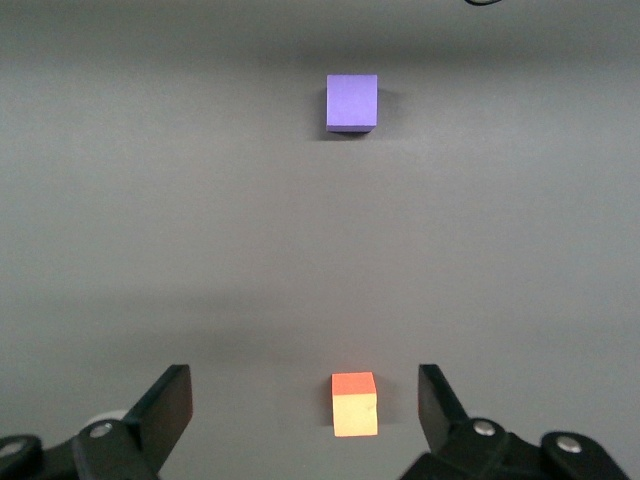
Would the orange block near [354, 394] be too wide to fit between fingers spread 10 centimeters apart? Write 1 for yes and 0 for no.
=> 0
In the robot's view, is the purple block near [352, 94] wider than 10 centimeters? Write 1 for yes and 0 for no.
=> 0
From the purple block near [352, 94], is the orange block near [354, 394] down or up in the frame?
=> down
